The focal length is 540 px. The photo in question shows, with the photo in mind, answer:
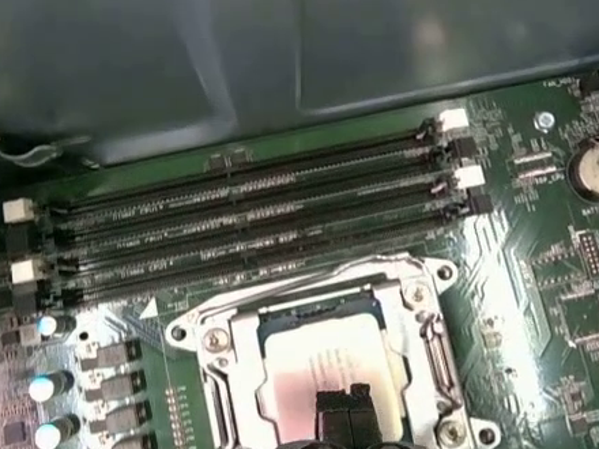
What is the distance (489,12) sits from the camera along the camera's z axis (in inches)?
5.61

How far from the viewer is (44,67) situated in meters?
0.128

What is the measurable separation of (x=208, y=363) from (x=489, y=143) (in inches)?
5.01

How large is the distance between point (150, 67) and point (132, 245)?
7.2cm

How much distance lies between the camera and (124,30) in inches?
4.69

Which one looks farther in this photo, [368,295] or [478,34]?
[368,295]

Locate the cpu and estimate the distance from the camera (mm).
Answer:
[326, 359], 178 mm

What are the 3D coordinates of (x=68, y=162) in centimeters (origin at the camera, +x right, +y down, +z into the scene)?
(-8.1, -2.2, 19.0)

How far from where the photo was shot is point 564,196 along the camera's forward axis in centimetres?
19.5

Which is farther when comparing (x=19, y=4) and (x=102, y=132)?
(x=102, y=132)

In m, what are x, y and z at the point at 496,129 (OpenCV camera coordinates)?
(0.074, -0.035, 0.199)

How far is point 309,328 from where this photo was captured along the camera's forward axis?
17.9 cm

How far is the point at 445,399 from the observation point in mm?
180

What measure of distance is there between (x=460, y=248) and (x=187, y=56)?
115 millimetres

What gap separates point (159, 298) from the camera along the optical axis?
0.618 ft

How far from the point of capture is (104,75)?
0.139m

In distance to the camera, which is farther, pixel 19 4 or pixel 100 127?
pixel 100 127

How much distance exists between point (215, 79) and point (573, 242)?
0.454ft
